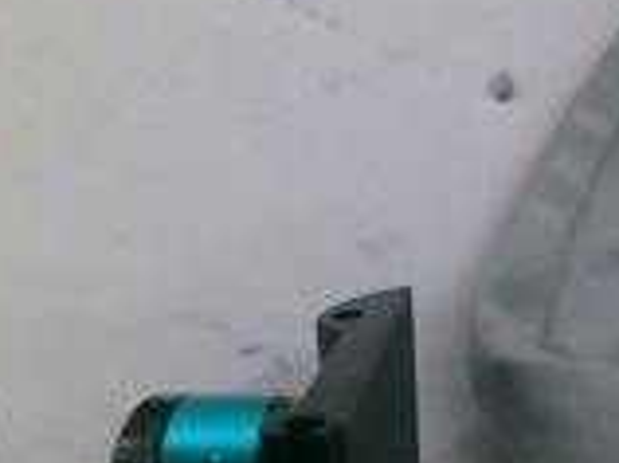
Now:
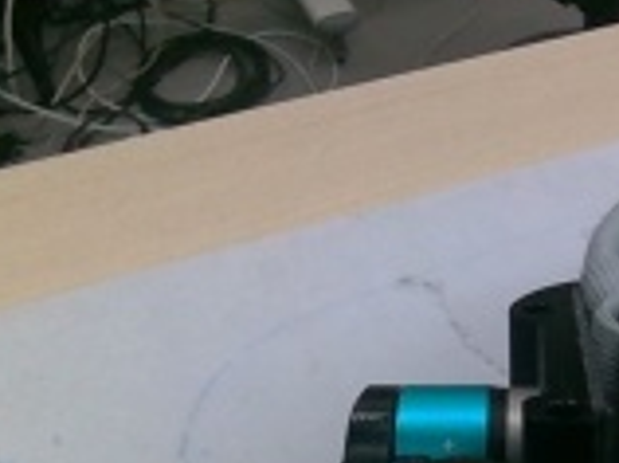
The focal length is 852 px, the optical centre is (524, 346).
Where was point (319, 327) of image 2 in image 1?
out of view
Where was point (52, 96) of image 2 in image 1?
out of view
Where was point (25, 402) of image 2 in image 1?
out of view
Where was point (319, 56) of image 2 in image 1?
out of view
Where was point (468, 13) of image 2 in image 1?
out of view
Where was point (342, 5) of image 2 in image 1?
out of view
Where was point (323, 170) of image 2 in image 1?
out of view
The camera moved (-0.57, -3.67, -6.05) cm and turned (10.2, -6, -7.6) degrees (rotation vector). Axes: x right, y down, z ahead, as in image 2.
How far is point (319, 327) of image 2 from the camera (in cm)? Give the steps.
Same point in image 1: out of view, so can't triangulate
Estimated depth ≈ 21.5 cm
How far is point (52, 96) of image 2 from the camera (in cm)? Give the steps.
Same point in image 1: out of view, so can't triangulate
Estimated depth ≈ 123.6 cm
